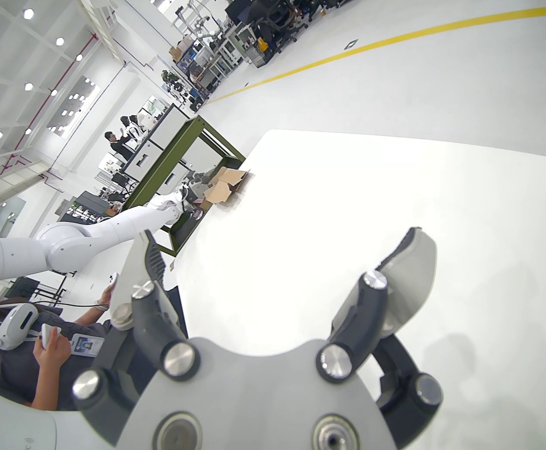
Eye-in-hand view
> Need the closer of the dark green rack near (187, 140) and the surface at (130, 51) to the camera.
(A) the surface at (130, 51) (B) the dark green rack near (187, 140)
B
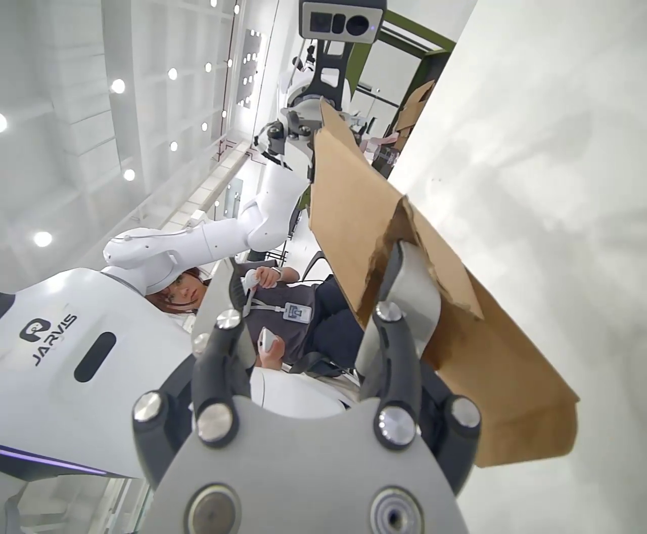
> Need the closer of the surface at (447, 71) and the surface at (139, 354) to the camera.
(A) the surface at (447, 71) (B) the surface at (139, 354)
B
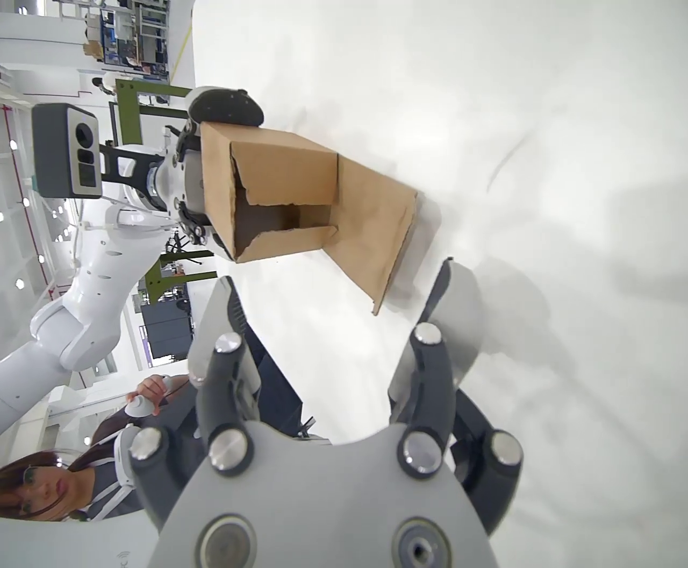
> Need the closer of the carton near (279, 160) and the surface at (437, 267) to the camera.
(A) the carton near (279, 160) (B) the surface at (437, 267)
B
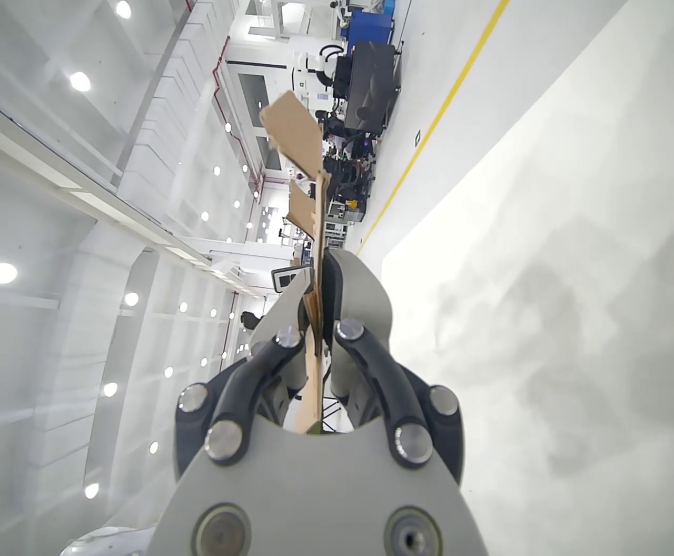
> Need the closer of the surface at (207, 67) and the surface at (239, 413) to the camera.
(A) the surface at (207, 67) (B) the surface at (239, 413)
B
